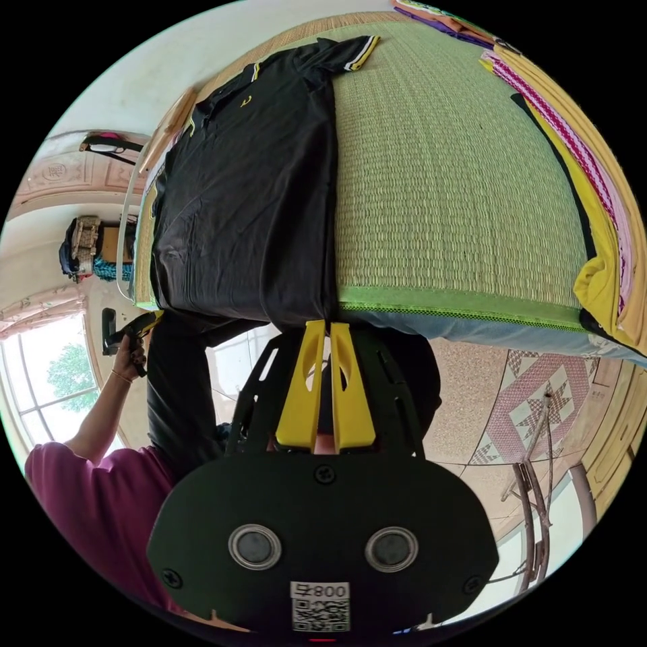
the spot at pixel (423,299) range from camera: 0.126 metres
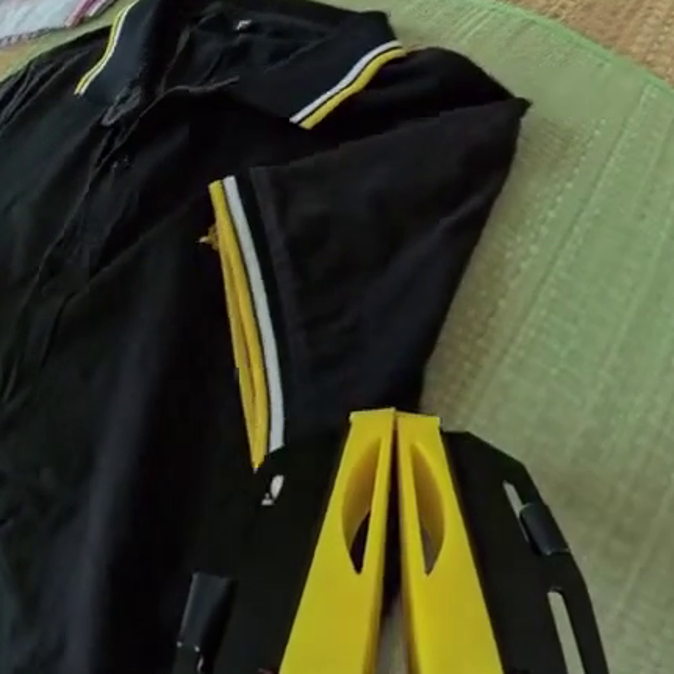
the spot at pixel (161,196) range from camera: 0.263 metres
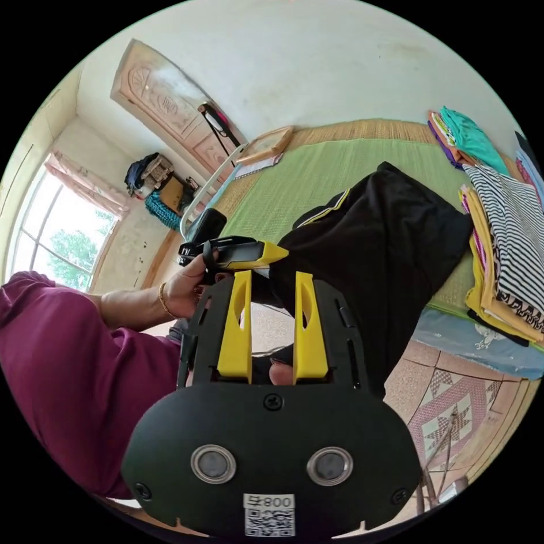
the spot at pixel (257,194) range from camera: 0.683 metres
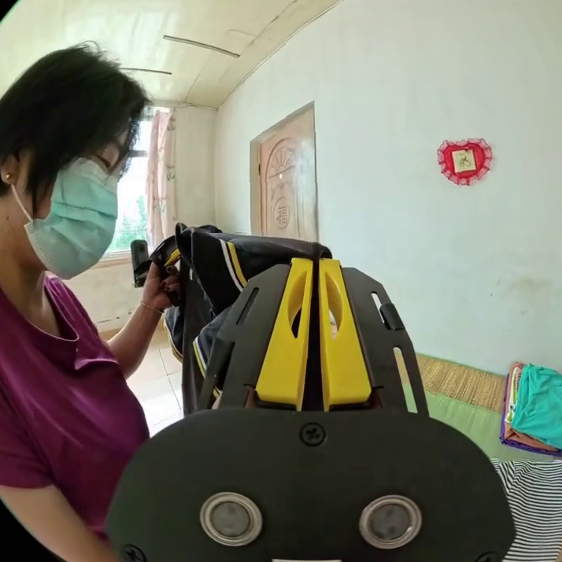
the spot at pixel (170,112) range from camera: 2.233 metres
